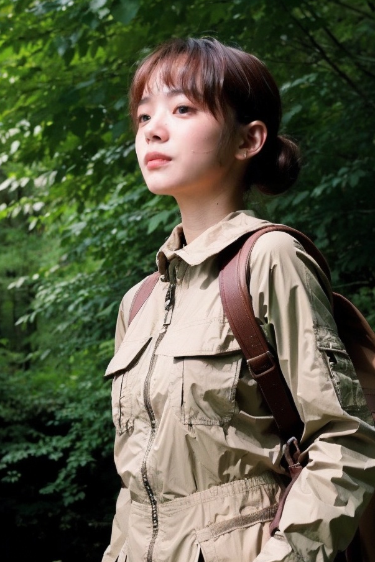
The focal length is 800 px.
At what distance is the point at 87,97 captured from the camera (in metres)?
3.95

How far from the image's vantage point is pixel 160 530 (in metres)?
1.33

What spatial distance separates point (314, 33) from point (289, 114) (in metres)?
0.69

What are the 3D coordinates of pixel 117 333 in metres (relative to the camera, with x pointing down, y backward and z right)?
(0.11, -1.73, -0.15)

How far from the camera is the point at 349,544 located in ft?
4.00

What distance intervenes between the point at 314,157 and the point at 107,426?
4.52 metres

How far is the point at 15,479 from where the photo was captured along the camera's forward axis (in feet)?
28.3

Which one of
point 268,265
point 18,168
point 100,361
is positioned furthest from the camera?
point 100,361

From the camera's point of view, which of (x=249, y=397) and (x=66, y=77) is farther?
(x=66, y=77)

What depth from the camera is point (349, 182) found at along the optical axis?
4.59 m

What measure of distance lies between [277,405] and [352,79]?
422 cm

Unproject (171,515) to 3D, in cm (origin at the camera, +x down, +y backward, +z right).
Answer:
(38, -132, -3)

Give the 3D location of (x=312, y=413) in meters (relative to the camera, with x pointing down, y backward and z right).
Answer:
(0.19, -1.18, 0.18)

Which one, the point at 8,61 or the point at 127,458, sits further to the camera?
the point at 8,61

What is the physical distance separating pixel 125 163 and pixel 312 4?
1541 millimetres

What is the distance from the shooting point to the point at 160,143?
1469mm

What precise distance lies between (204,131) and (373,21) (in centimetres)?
365

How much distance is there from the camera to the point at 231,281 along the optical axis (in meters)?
1.31

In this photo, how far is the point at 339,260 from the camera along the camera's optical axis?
17.5ft

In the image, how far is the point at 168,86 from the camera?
1497 mm

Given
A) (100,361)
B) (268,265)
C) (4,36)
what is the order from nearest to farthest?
(268,265) → (4,36) → (100,361)

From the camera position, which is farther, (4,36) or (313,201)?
(313,201)

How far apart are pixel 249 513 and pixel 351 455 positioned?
0.21 meters
